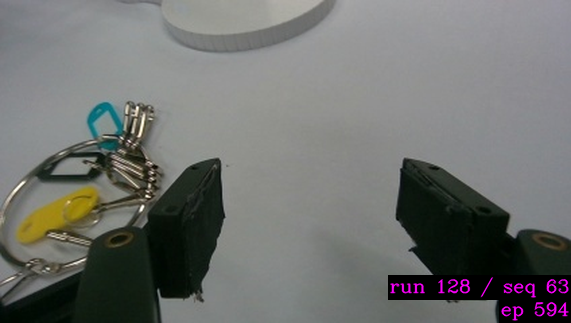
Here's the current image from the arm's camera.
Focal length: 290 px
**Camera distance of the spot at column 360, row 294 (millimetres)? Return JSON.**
{"answer_mm": 129}

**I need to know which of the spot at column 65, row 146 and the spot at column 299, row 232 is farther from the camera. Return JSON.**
{"answer": "spot at column 65, row 146"}

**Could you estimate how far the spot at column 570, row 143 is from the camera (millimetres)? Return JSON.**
{"answer_mm": 159}

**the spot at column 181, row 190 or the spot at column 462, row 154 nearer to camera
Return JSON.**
{"answer": "spot at column 181, row 190"}

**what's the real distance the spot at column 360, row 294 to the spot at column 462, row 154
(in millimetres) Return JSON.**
{"answer_mm": 97}

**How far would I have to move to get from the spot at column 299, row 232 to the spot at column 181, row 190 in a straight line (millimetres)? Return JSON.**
{"answer_mm": 85}

